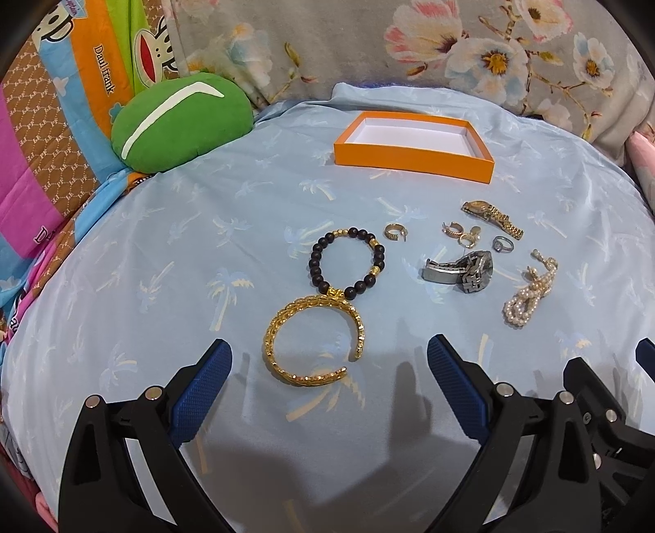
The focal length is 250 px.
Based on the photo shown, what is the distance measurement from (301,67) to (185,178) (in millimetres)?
382

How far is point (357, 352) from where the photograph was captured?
135mm

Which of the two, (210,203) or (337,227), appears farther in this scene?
(210,203)

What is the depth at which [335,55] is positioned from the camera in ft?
1.406

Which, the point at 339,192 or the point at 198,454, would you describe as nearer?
the point at 198,454

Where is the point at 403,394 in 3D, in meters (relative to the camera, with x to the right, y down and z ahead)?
(0.040, 0.067, 0.116)

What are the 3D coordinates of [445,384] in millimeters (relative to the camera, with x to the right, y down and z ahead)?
(50, 50, 90)

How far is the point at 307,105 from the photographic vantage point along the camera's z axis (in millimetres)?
510

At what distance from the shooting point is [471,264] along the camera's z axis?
0.512 ft

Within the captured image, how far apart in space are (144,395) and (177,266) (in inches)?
6.69

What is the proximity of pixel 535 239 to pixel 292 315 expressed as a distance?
0.764 ft

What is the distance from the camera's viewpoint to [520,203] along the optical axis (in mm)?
225

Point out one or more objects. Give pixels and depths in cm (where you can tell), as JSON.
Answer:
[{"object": "empty orange box", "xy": [413, 144]}, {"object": "silver watch", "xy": [463, 268], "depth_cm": 15.8}, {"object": "green cushion", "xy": [181, 122], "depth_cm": 41.2}, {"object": "black bead bracelet", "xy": [348, 262]}, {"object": "gold cuff bangle", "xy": [315, 339]}, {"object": "pearl strand", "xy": [528, 293]}]

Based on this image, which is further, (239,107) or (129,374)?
(239,107)

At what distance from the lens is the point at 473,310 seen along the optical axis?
144 millimetres

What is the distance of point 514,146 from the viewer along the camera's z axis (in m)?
0.323

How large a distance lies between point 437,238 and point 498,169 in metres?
0.216

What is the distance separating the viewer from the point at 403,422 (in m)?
0.106
